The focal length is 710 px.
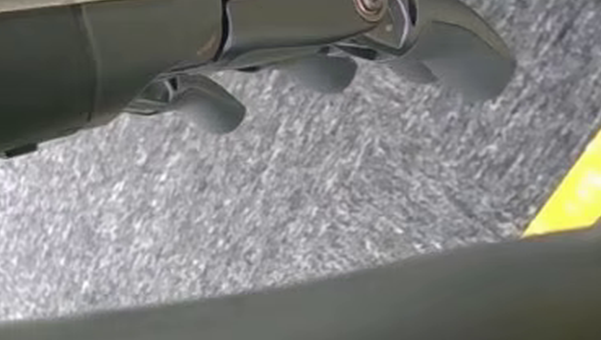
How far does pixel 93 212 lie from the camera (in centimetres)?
48.2

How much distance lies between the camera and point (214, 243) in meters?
0.422

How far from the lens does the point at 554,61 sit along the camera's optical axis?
319mm

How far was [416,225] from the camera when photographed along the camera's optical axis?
350 millimetres

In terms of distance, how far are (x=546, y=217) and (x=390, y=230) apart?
79mm

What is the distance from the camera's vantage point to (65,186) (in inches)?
19.64

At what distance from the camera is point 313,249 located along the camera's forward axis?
15.04 inches

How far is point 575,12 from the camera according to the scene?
315 mm

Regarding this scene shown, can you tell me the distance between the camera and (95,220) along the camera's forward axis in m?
0.480

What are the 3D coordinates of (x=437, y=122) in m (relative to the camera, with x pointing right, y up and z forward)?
(0.067, 0.022, 0.347)

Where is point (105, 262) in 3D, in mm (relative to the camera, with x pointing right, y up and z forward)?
(-132, -63, 475)

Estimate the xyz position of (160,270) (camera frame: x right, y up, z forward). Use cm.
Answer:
(-8.9, -6.5, 44.5)

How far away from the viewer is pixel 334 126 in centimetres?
37.9
